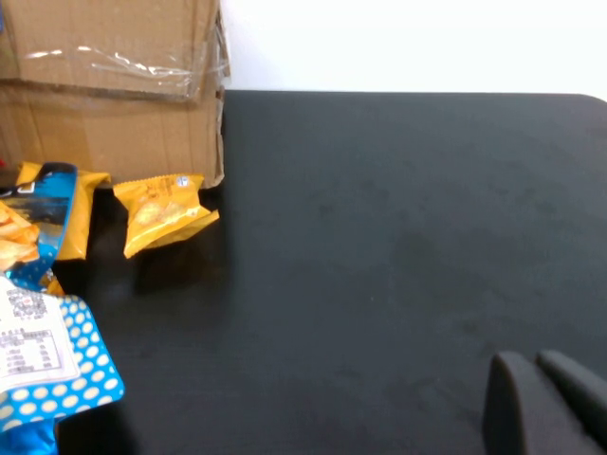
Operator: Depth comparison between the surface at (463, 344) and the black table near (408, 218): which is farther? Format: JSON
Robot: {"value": "black table near (408, 218)"}
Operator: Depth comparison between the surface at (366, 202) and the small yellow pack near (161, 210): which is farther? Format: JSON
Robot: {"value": "surface at (366, 202)"}
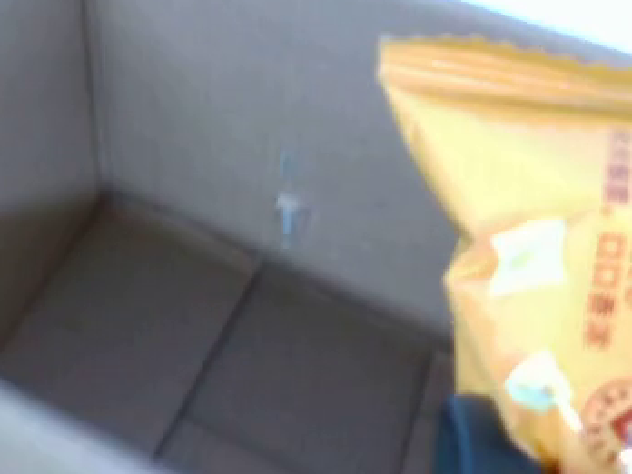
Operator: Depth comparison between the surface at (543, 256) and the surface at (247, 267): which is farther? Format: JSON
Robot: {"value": "surface at (247, 267)"}
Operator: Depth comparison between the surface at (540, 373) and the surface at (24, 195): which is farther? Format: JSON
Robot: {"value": "surface at (24, 195)"}
